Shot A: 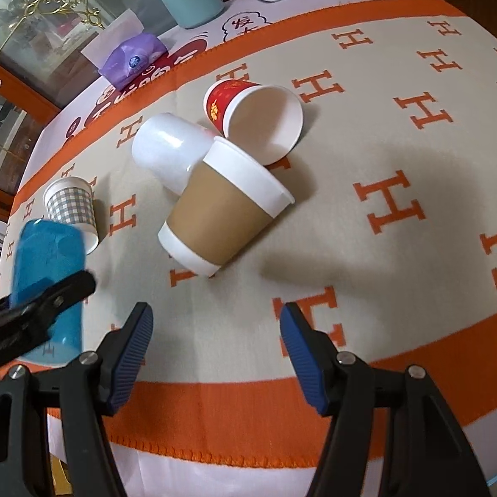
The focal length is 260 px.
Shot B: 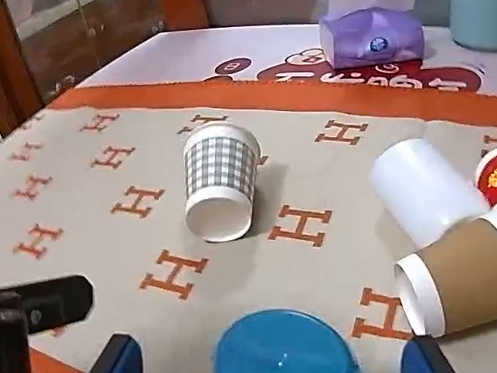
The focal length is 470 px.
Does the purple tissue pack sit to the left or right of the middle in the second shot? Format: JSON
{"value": "right"}
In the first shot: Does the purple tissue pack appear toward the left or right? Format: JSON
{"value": "left"}
